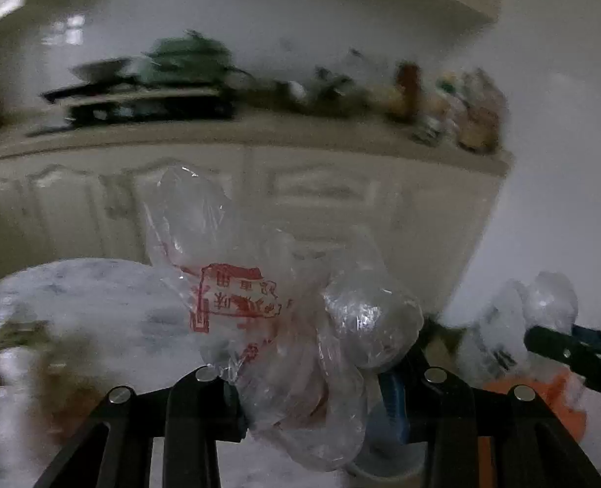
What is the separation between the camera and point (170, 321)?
1.017 feet

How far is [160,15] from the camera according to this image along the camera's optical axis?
943 mm

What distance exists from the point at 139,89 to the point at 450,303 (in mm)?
1396

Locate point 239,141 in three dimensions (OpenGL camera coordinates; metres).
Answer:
(-0.159, 0.264, -0.760)

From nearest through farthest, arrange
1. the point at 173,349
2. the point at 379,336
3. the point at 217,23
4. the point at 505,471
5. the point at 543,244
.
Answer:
the point at 505,471 → the point at 379,336 → the point at 173,349 → the point at 543,244 → the point at 217,23

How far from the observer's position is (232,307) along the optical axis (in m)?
0.09

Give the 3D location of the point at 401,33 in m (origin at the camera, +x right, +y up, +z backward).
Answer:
(0.415, 0.901, -1.050)

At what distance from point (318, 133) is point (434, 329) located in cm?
79.3

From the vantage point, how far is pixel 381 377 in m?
0.09

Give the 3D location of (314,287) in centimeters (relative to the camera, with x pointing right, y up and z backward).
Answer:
(0.4, -1.4, -9.8)

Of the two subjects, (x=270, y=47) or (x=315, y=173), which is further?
(x=270, y=47)

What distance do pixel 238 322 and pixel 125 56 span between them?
1.47m

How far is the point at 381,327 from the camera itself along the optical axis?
0.08m

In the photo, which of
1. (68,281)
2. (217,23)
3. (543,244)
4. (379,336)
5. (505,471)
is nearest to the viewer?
(505,471)

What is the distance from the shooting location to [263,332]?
8.7cm

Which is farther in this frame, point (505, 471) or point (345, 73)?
point (345, 73)

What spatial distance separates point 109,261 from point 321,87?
0.76 meters

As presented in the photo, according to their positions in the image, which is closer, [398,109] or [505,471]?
[505,471]

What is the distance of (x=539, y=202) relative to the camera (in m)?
0.71

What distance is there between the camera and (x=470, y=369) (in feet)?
2.65

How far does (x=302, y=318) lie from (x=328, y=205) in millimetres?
813

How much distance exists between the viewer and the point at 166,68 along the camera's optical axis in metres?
0.71

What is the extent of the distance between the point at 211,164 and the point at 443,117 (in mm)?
759
